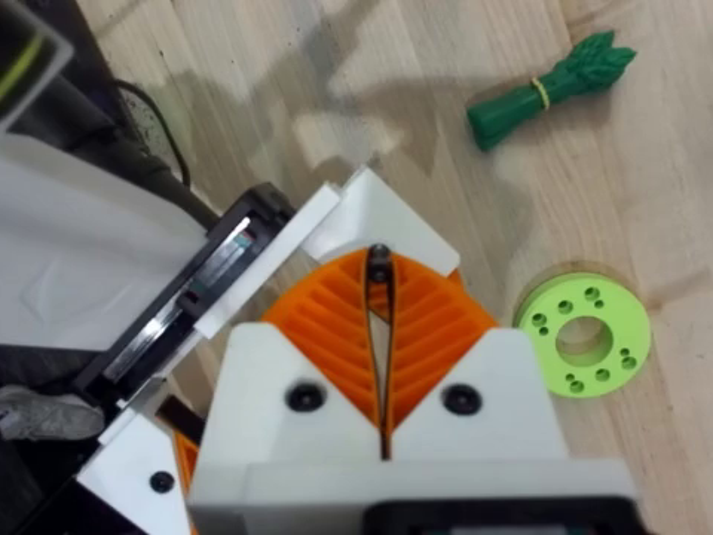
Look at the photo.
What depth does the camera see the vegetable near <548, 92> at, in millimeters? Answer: Around 328 millimeters
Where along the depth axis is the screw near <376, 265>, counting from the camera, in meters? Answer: Around 0.188 meters
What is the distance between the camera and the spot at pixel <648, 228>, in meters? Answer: Around 0.363 meters
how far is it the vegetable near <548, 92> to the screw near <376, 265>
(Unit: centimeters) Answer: Around 20.8 centimeters
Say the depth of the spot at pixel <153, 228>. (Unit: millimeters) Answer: Around 170 millimeters
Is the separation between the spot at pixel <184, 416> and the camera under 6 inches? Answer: Nope
